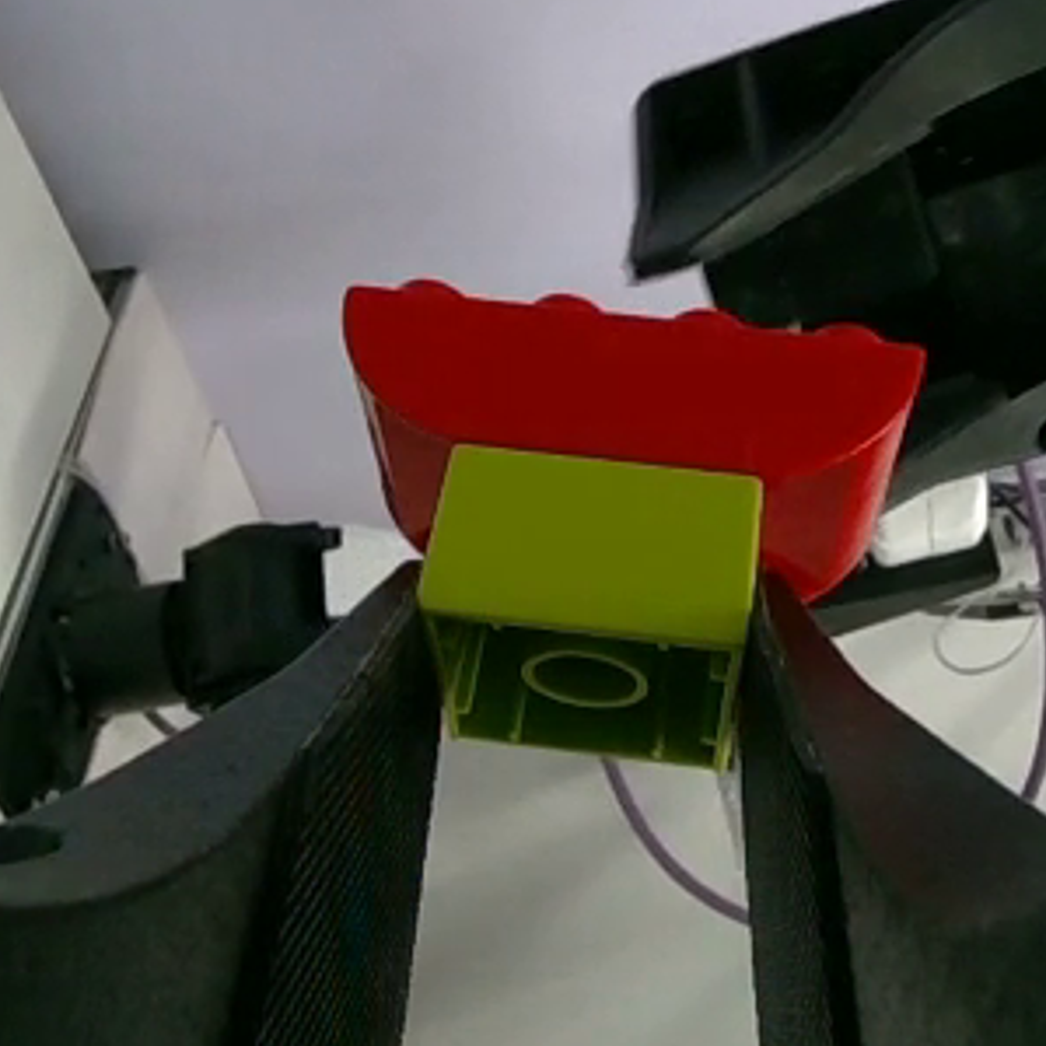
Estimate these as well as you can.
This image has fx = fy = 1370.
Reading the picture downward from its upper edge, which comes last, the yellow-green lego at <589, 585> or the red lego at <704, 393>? the yellow-green lego
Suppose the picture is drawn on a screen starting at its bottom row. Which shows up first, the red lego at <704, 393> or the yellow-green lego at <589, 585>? the yellow-green lego
